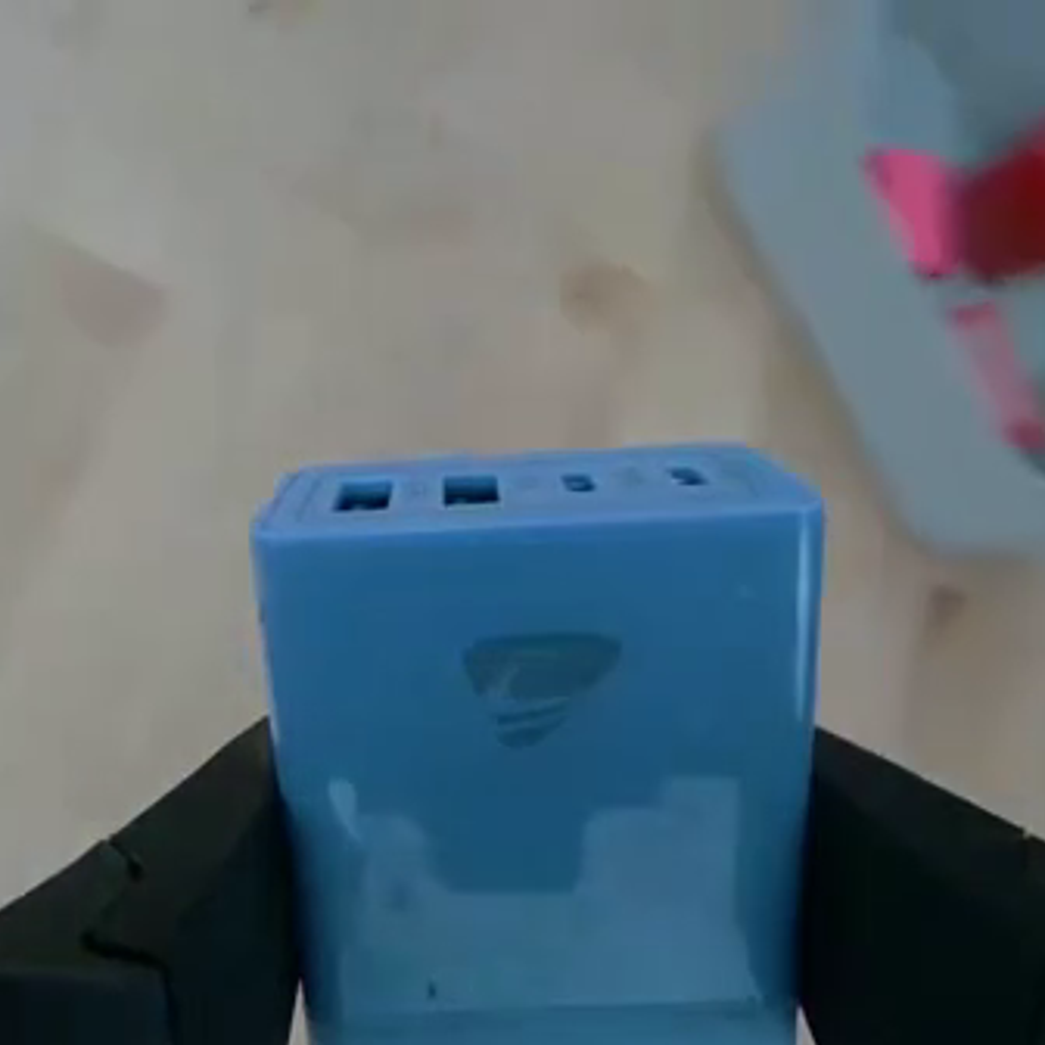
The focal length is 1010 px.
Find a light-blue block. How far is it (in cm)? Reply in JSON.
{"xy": [536, 608], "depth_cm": 7.9}
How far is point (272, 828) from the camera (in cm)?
8.4
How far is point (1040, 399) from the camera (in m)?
0.38
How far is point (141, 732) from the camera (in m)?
0.26
